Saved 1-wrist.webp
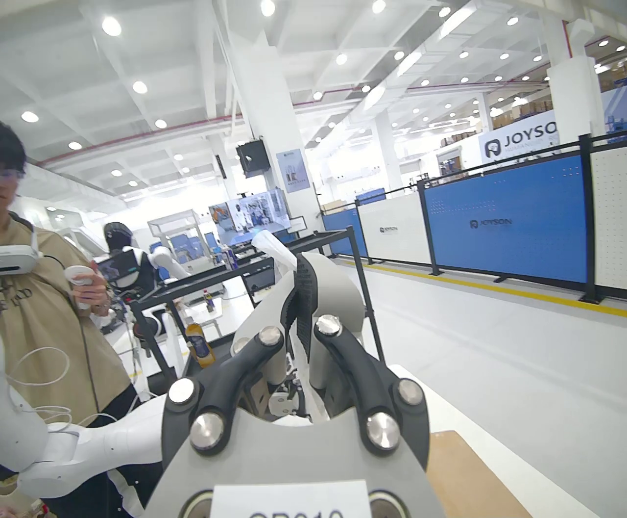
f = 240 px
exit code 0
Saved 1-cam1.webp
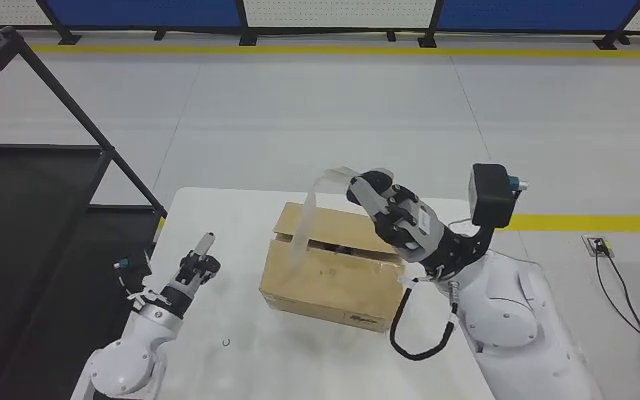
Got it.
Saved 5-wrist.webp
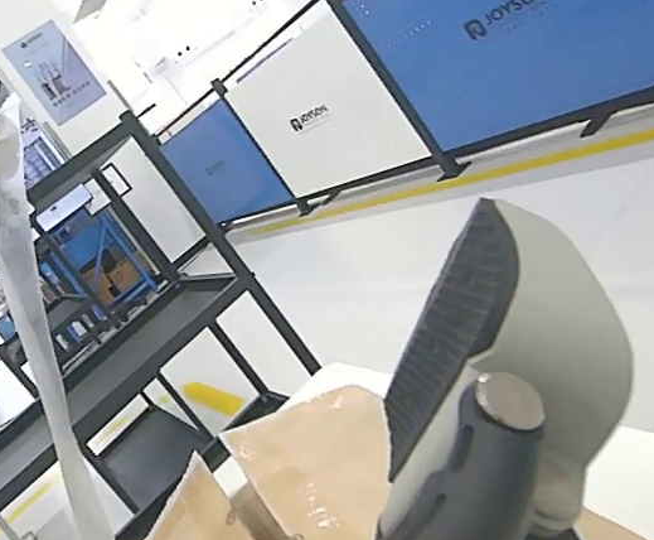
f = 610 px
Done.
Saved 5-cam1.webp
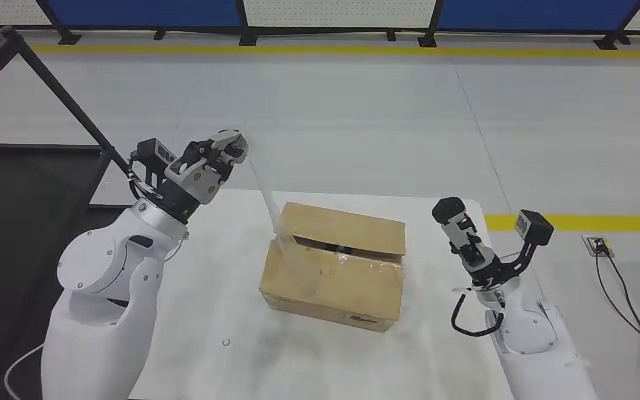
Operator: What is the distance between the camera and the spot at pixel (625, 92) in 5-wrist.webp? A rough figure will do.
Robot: around 2.5 meters
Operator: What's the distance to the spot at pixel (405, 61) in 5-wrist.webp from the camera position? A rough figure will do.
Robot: around 2.9 meters
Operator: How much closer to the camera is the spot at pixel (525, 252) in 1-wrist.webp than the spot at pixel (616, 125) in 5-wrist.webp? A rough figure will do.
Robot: 0.7 meters
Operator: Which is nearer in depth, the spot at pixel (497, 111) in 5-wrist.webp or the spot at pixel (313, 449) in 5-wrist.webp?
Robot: the spot at pixel (313, 449) in 5-wrist.webp
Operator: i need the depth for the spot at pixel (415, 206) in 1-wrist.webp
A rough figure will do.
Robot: around 2.7 meters
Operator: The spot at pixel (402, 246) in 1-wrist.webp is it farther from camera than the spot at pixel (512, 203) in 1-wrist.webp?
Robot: yes
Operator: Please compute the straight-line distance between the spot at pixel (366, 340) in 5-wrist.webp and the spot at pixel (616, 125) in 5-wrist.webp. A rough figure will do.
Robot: around 1.3 meters
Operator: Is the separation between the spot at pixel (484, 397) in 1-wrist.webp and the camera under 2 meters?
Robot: yes
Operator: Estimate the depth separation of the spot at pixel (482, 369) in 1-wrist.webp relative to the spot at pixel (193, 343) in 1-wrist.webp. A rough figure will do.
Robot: around 0.5 meters
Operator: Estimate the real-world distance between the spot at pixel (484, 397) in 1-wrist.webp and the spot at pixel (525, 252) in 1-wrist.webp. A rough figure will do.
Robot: around 1.4 meters
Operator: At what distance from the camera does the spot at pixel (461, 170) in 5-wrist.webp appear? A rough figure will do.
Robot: around 3.2 meters
